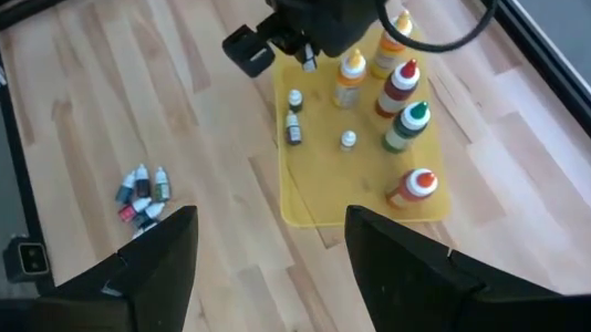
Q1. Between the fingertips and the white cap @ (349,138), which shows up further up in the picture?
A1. the white cap @ (349,138)

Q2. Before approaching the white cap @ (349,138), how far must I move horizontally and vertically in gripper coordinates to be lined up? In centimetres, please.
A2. 12.2 cm right, 7.7 cm down

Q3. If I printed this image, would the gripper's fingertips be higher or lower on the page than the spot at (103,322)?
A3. higher

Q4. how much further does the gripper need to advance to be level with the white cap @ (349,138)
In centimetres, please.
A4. 34.6 cm

